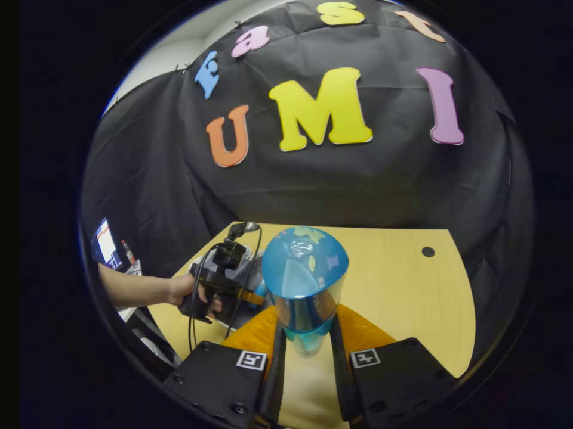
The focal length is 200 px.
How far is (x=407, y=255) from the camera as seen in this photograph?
53.6 cm

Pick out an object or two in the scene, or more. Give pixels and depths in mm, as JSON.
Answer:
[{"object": "blue cap", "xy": [305, 280], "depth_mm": 68}]

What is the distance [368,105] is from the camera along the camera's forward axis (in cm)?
53.7

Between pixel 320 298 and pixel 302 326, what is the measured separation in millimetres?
28

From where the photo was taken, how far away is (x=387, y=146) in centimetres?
58.1

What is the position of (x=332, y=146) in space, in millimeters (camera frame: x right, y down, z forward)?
(164, -287, 671)

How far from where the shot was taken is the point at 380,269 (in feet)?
1.71

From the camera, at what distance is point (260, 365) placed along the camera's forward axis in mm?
59

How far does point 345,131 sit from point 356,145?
70 millimetres

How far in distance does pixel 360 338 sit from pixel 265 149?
0.84 meters

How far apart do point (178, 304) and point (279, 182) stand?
2.213 ft

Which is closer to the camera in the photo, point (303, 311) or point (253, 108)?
point (303, 311)

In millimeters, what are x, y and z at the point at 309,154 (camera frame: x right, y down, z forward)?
(85, -266, 726)

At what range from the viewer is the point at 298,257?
0.245 ft

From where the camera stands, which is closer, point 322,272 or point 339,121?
point 322,272

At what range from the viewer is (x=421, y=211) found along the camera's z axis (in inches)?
24.78

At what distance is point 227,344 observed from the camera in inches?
3.16

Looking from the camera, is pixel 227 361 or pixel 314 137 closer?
pixel 227 361
